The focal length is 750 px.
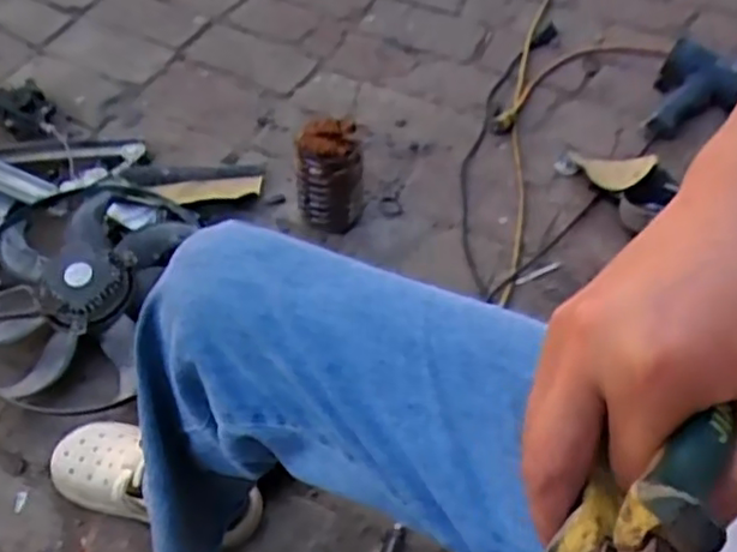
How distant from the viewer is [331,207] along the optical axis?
1.09 m

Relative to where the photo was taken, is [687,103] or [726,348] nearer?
[726,348]

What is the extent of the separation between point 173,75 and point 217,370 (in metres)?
1.02

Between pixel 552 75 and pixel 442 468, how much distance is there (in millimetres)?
1080

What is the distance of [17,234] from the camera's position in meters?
1.09

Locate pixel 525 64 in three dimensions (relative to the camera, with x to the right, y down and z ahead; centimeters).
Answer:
(29.2, -39.5, 140.3)

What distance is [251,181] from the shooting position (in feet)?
3.86

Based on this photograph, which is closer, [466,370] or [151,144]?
[466,370]

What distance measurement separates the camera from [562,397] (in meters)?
0.24

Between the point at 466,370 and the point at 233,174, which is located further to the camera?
the point at 233,174

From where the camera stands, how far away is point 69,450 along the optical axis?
89.2 centimetres

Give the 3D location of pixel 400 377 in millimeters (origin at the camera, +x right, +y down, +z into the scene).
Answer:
(20, 64, 471)

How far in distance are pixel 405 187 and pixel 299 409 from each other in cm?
76.1

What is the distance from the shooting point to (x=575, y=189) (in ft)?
3.89

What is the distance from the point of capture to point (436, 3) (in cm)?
149.6

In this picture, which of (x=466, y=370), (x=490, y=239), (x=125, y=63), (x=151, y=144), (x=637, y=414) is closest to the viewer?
(x=637, y=414)

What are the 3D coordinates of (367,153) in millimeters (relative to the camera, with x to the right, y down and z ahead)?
(-1, -205, 1252)

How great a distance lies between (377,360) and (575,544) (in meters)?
0.26

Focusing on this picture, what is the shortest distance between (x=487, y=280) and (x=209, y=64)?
69.6 centimetres

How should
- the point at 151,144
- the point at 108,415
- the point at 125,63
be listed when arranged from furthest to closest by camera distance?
the point at 125,63, the point at 151,144, the point at 108,415

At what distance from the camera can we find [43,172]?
1219 millimetres

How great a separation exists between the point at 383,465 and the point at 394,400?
4.2 cm

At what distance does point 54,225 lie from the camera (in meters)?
1.13
